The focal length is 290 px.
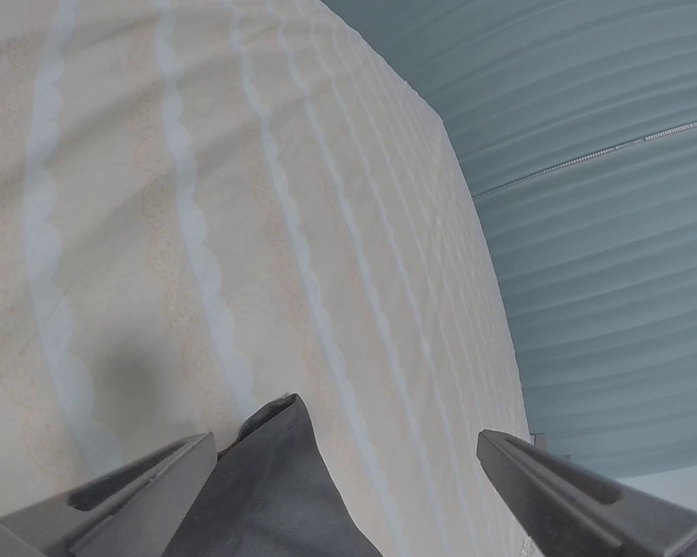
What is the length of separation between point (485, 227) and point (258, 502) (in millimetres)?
1378

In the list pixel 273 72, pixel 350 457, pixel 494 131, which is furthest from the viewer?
pixel 494 131

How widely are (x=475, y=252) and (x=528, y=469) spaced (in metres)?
0.767

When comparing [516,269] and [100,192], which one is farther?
[516,269]

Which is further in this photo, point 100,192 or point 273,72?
point 273,72

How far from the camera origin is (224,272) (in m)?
0.152

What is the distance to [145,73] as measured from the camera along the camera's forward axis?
133 millimetres

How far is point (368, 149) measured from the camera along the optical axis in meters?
0.359

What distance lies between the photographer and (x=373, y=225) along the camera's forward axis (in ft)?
1.006

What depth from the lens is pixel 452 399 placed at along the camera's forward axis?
369 millimetres

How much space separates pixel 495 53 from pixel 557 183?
2.234 ft

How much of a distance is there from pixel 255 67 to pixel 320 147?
3.81 inches

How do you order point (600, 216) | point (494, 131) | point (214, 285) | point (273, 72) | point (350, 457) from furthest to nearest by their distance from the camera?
1. point (494, 131)
2. point (600, 216)
3. point (273, 72)
4. point (350, 457)
5. point (214, 285)

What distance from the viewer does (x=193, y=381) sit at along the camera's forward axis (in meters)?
0.122

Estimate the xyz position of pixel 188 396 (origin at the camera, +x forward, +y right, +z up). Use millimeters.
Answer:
(118, -76, -55)

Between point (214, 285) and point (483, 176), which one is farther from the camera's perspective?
point (483, 176)

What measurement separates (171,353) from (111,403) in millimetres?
36

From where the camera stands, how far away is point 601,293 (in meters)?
1.029

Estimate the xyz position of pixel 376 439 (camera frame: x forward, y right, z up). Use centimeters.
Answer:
(21.6, 2.4, -13.3)

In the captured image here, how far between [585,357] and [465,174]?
1.046 metres

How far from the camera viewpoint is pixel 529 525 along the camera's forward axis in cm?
5.4

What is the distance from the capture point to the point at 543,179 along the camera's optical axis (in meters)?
1.086

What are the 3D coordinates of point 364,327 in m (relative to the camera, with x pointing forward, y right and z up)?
(0.245, 0.014, -0.042)
